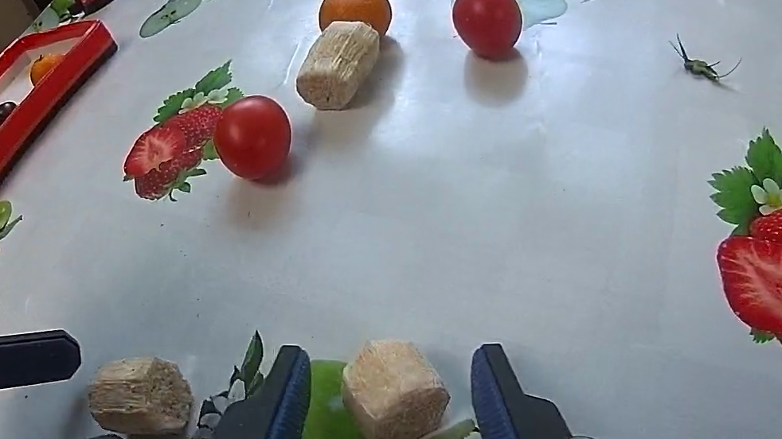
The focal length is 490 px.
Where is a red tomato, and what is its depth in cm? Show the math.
Location: (253, 129)
Endpoints: (218, 154), (288, 120)
Apparent span = √((288 - 218)² + (154 - 120)²) = 78 px
True span ≈ 3.0 cm
Depth = focal length × true span / apparent span = 490 × 3.0 / 78 = 18.8 cm
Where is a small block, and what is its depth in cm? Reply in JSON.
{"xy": [395, 394], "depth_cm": 10.8}
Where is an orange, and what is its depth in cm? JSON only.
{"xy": [364, 3], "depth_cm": 21.1}
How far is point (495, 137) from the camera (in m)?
0.176
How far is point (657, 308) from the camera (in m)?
0.125
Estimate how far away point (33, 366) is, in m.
0.133
